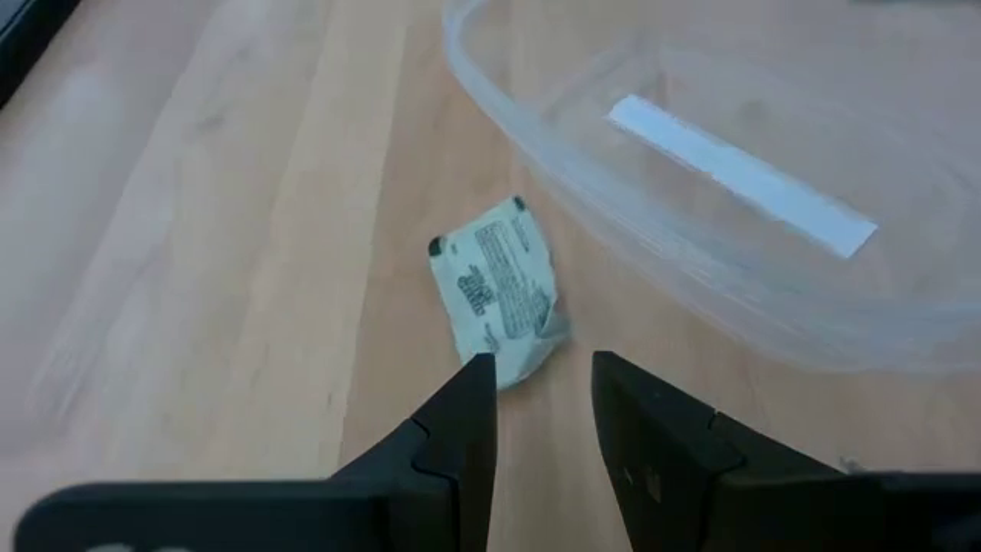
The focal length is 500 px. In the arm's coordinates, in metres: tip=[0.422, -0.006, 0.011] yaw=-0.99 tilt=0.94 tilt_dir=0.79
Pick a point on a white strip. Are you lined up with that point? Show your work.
White strip: pixel (830, 223)
Where the gripper would land if lowered straight down: (554, 393)
Offset right in the image ≈ 0.073 m
Offset up in the image ≈ 0.036 m
Image right, in the arm's axes = (cos(yaw), sin(yaw)) = (cos(-0.99), sin(-0.99)) = (0.549, -0.836)
Image up, in the arm's axes = (-sin(yaw), cos(yaw)) = (0.836, 0.549)
Move = offset right · image right + offset up · image up = 0.073 · (0.549, -0.836) + 0.036 · (0.836, 0.549) = (0.070, -0.041) m
Target = tip + move = (0.422, -0.006) + (0.070, -0.041) = (0.492, -0.047) m
Length of the move = √(0.070² + (-0.041)²) = 0.081 m
Lined up (within 0.02 m)? 0.081 ≥ 0.02, so no
